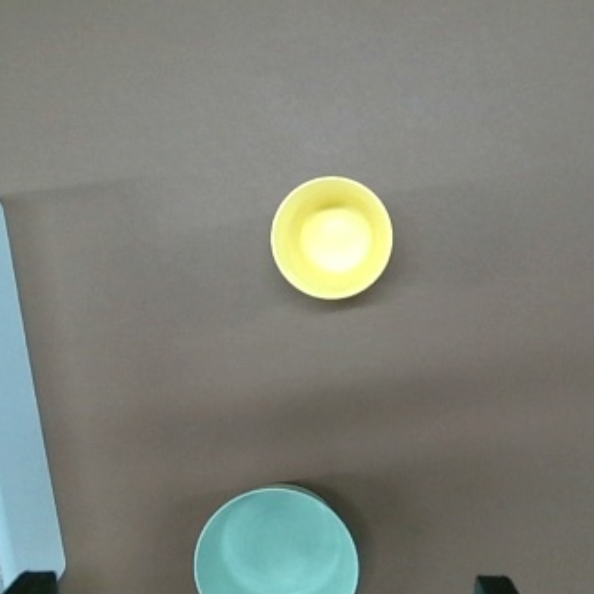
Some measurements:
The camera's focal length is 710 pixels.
Q: In the camera image, is the bowl seen at <275, 567> up or down from the cup?
A: Down.
Q: keeping the gripper still, which horizontal direction in the frame should the cup go to line up with it?
A: Left.
